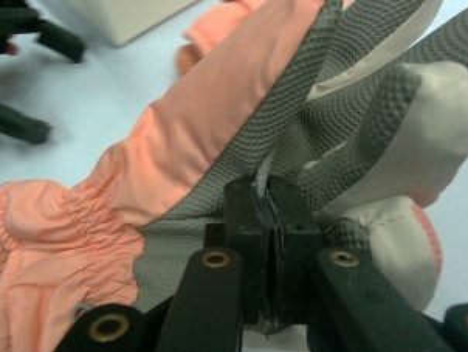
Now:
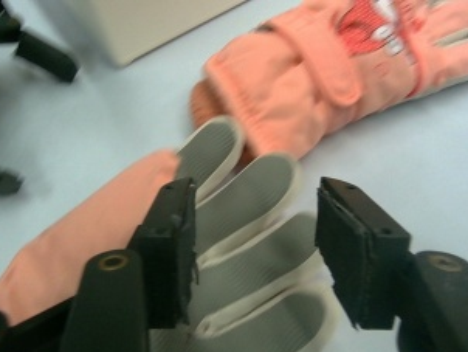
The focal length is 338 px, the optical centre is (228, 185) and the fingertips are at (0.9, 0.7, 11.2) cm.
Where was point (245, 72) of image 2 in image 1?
[214, 29]
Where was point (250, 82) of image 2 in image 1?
[218, 35]
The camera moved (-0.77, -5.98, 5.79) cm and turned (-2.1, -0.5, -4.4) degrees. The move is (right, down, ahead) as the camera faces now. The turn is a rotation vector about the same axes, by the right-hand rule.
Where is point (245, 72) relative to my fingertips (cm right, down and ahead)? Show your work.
In image 1: (214, 29)
Lens distortion: small
With the camera's turn undone = (214, 29) rotated by (2.1, 0.5, 4.4) degrees = (229, 13)
Parallax in y = 13 - 72 = -59 px
Pixels from centre = 13 - 185 = -172 px
Depth = (focal length * move down - pixels from centre * move ahead) / parallax = (338 * (-5.98) - (-172) * 5.79) / (-59) = (-2021.24 - (-995.88)) / (-59) = -1025.36 / (-59) = 17.4 cm
Right of the camera = (x - centre x) * depth / focal length = (245 - 228) * 17.4 / 338 = 0.9 cm
Down from the camera = (y - centre y) * depth / focal length = (72 - 185) * 17.4 / 338 = -5.8 cm
From the fingertips = (right, down, depth) - fingertips = (0.9, -5.8, 17.4) - (0.9, 0.7, 11.2) = (0.0, -6.5, 6.2) cm
Is that point where the fingertips would close? no
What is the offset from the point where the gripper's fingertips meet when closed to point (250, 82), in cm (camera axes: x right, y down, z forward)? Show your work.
In image 1: (218, 35)
Lens distortion: small
With the camera's turn undone = (218, 35) rotated by (2.1, 0.5, 4.4) degrees = (233, 20)
Parallax in y = 20 - 82 = -62 px
Pixels from centre = 20 - 185 = -165 px
Depth = (focal length * move down - pixels from centre * move ahead) / parallax = (338 * (-5.98) - (-165) * 5.79) / (-62) = (-2021.24 - (-955.35)) / (-62) = -1065.89 / (-62) = 17.2 cm
Right of the camera = (x - centre x) * depth / focal length = (250 - 228) * 17.2 / 338 = 1.1 cm
Down from the camera = (y - centre y) * depth / focal length = (82 - 185) * 17.2 / 338 = -5.2 cm
From the fingertips = (right, down, depth) - fingertips = (1.1, -5.2, 17.2) - (0.9, 0.7, 11.2) = (0.2, -5.9, 6.0) cm
Is that point where the fingertips would close? no
